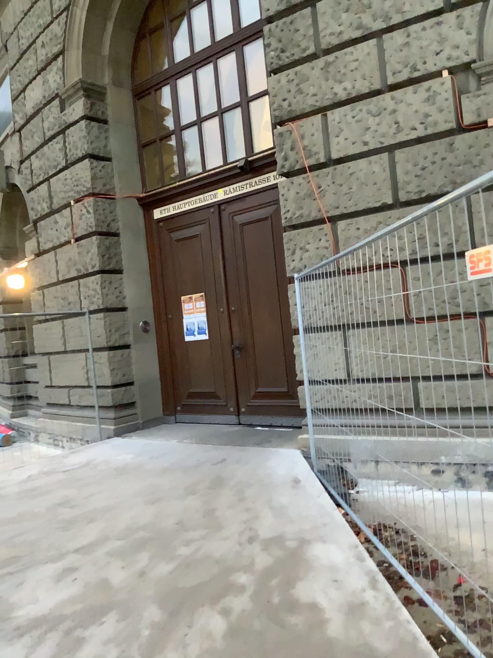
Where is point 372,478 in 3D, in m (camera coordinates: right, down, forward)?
(0.74, 0.91, 3.18)

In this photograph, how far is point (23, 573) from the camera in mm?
3248

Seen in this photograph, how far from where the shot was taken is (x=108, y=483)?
15.8 ft

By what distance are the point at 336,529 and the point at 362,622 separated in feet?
3.17

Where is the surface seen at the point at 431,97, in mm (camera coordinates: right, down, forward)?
(1566, -1885, 4590)

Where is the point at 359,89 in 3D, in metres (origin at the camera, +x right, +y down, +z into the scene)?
(1.03, -2.09, 4.92)

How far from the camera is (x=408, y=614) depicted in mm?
2811

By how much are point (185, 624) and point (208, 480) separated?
82.8 inches

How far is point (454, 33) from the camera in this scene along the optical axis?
4492mm

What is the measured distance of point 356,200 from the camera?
4918 mm

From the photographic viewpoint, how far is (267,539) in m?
3.41

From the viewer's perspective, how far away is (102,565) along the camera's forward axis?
3.25m

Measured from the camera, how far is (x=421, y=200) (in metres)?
4.59

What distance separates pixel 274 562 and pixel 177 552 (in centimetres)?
63

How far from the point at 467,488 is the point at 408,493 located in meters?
0.48

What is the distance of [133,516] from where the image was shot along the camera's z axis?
13.1 ft
